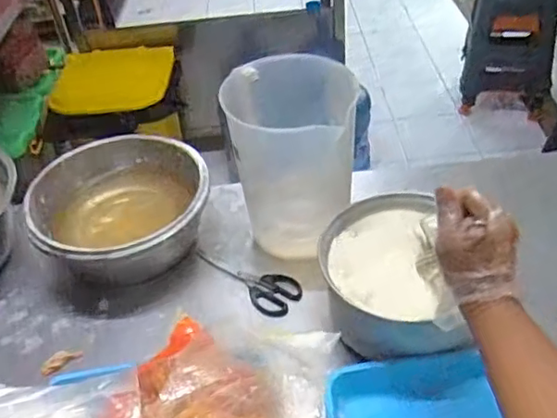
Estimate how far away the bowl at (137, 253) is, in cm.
96.7
